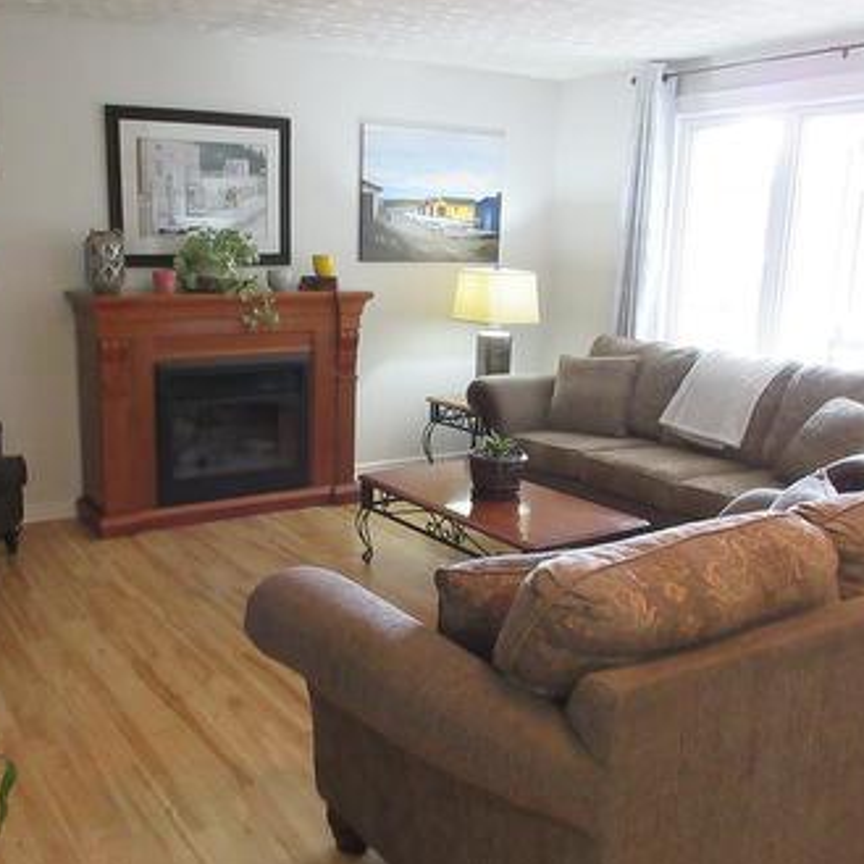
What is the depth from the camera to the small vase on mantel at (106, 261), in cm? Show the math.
Opposite edges: (103, 229), (103, 294)
Actual size parallel to the image plane ~ 29.6 cm
Size in the image = 294 - 229 = 65 px
Focal length ~ 950 px
Distance = focal length * actual size / size in the image = 950 * 29.6 / 65 = 432.6 cm
